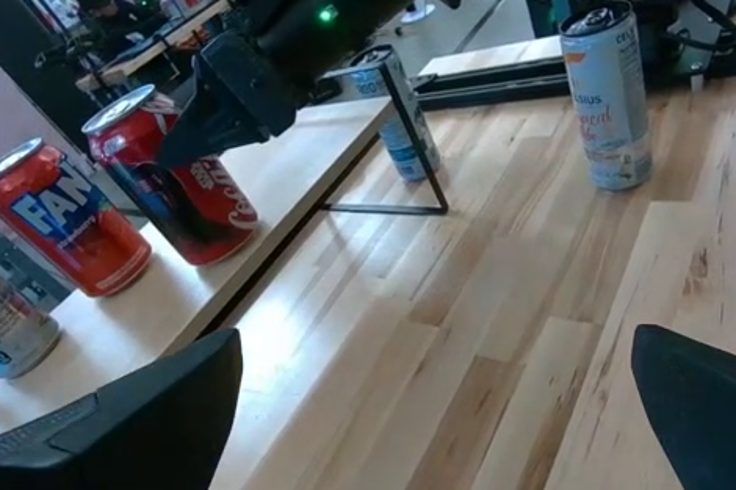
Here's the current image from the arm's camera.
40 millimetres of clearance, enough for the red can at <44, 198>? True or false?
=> false
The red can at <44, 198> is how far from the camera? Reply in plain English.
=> 358 millimetres from the camera.
